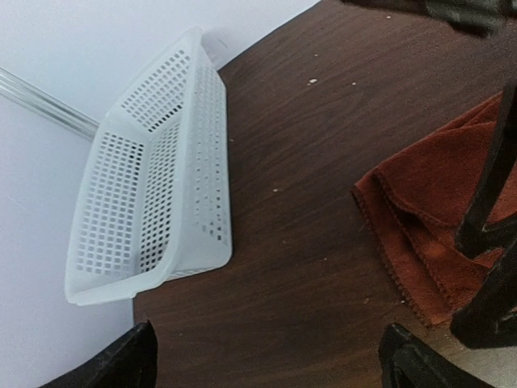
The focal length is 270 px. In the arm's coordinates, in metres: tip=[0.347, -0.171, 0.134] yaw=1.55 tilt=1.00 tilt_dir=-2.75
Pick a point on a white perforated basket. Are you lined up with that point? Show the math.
White perforated basket: at (151, 225)
Going straight down, the gripper lands at: (353, 331)
Gap right in the image: about -0.279 m
Gap up in the image: about 0.142 m
Image right, in the arm's axes = (cos(yaw), sin(yaw)) = (cos(1.55), sin(1.55)) = (0.021, 1.000)
Image up, in the arm's axes = (-sin(yaw), cos(yaw)) = (-1.000, 0.021)
Move = gap right * image right + gap up * image up = -0.279 * (0.021, 1.000) + 0.142 * (-1.000, 0.021) = (-0.148, -0.276) m
Goal = tip + move = (0.347, -0.171) + (-0.148, -0.276) = (0.199, -0.447) m
Distance to move = sqrt((-0.148)^2 + (-0.276)^2) = 0.313 m
Lined up (within 0.02 m)? 0.313 >= 0.02, so no
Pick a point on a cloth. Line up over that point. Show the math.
Cloth: at (414, 198)
Going straight down, the gripper lands at: (353, 331)
Gap right in the image: about 0.062 m
Gap up in the image: about 0.092 m
Image right, in the arm's axes = (cos(yaw), sin(yaw)) = (cos(1.55), sin(1.55)) = (0.021, 1.000)
Image up, in the arm's axes = (-sin(yaw), cos(yaw)) = (-1.000, 0.021)
Move = gap right * image right + gap up * image up = 0.062 * (0.021, 1.000) + 0.092 * (-1.000, 0.021) = (-0.091, 0.064) m
Goal = tip + move = (0.347, -0.171) + (-0.091, 0.064) = (0.256, -0.107) m
Distance to move = sqrt((-0.091)^2 + 0.064^2) = 0.111 m
Lined up before the move (within 0.02 m)? 0.111 >= 0.02, so no
